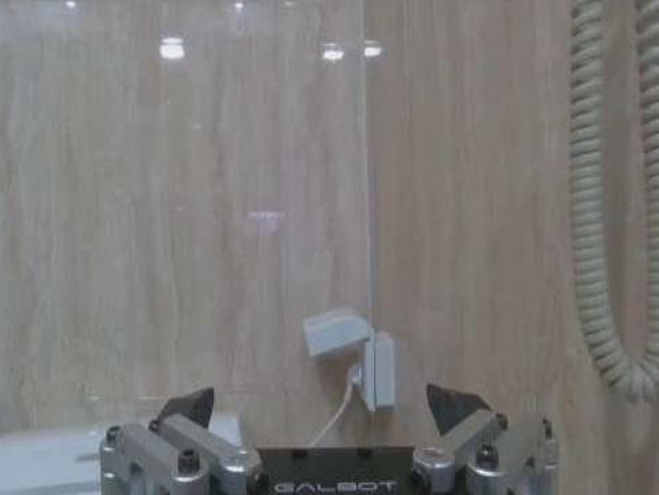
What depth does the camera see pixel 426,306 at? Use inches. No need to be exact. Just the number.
26
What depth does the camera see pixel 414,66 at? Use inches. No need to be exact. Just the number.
28
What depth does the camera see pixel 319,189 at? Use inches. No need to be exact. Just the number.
36
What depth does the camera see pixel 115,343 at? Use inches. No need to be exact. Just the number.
32
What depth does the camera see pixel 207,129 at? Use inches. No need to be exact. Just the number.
34
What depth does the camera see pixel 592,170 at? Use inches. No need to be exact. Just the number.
10
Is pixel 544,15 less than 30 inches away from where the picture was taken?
Yes
